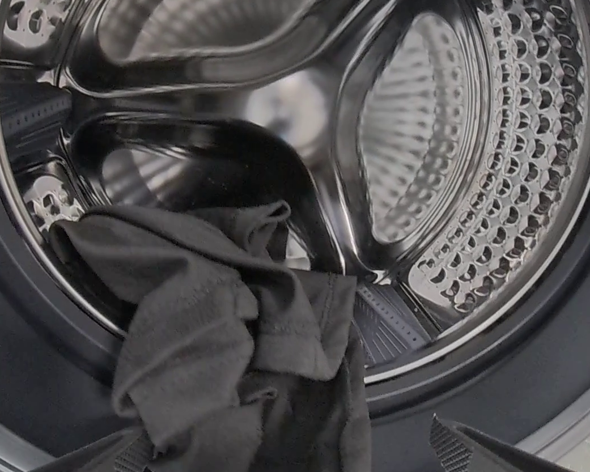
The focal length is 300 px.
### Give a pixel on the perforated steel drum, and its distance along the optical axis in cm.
289,49, 26.5cm

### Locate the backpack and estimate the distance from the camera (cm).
Backpack not visible

